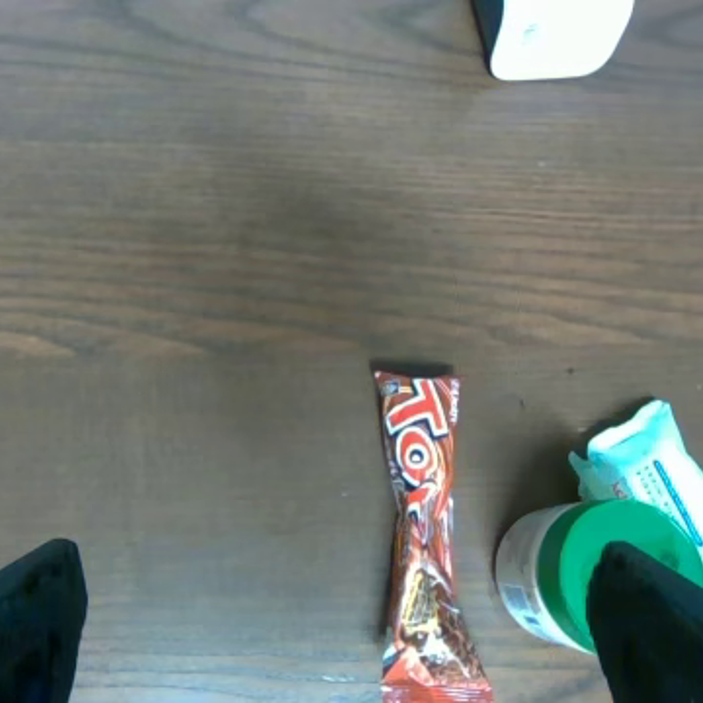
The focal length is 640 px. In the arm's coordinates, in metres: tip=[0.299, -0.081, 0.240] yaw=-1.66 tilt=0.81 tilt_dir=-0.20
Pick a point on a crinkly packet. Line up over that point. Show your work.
Crinkly packet: at (434, 672)
Going straight down, the gripper lands at: (275, 578)
Gap right in the picture ≈ 0.073 m
Gap up in the picture ≈ -0.041 m
Picture right, in the arm's axes = (cos(yaw), sin(yaw)) = (cos(-1.66), sin(-1.66)) = (-0.089, -0.996)
Picture up, in the arm's axes = (-sin(yaw), cos(yaw)) = (0.996, -0.089)
Move = gap right * picture right + gap up * picture up = 0.073 * (-0.089, -0.996) + (-0.041) * (0.996, -0.089) = (-0.047, -0.069) m
Target = tip + move = (0.299, -0.081) + (-0.047, -0.069) = (0.252, -0.150) m
Distance to move = sqrt((-0.047)^2 + (-0.069)^2) = 0.083 m
Already lined up (within 0.02 m)? 0.083 >= 0.02, so no
